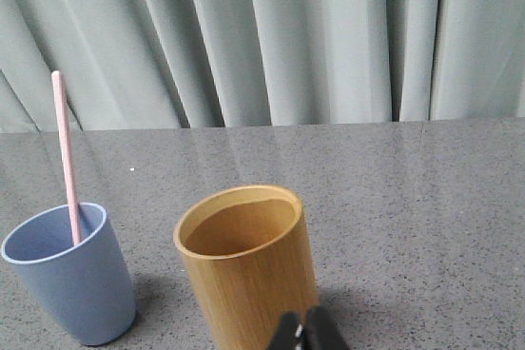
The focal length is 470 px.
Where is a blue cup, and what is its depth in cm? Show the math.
Position in the image: (81, 282)
Edges: (39, 214), (128, 328)
Apparent size = √((128 - 39)² + (328 - 214)²) = 145 px
True size ≈ 11.9 cm
Distance from the camera = focal length · true size / apparent size = 470 · 11.9 / 145 = 38.6 cm
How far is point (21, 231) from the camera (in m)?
0.374
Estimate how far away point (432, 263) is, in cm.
42.3
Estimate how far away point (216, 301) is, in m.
0.285
